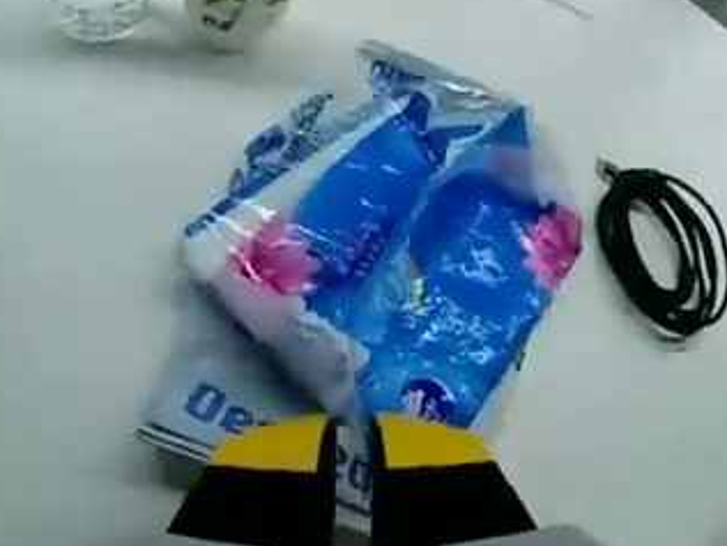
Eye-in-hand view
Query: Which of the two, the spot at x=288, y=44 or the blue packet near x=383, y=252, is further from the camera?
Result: spot at x=288, y=44
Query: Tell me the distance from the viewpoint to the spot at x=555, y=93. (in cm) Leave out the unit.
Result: 32.5
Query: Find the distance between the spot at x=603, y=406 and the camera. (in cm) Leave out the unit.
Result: 20.0
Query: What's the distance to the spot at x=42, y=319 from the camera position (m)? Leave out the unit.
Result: 0.138
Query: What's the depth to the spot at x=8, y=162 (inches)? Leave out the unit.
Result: 6.1
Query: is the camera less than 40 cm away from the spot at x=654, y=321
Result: yes
